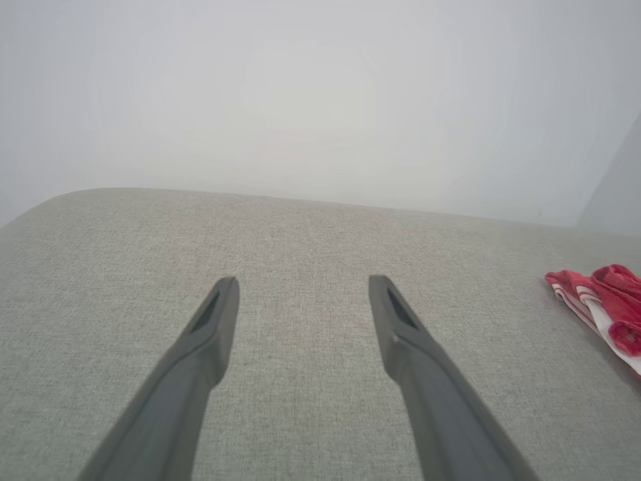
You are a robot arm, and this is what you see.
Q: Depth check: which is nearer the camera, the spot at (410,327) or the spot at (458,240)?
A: The spot at (410,327).
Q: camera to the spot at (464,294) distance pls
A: Approximately 31.5 cm.
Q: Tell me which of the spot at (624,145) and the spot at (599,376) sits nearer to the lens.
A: The spot at (599,376).
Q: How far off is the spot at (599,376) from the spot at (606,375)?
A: Approximately 0.8 cm.
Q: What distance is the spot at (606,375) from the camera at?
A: Approximately 25.8 cm.
